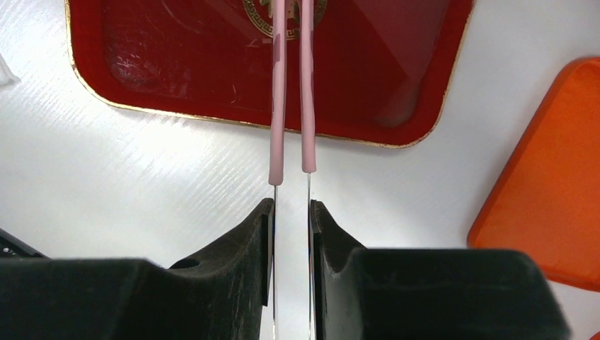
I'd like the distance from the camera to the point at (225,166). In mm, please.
232
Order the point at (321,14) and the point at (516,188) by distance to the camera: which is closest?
point at (321,14)
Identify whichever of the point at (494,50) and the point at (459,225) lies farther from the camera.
point at (459,225)
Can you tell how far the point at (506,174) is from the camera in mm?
259
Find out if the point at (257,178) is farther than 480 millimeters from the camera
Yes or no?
No
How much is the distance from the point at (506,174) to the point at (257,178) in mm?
209
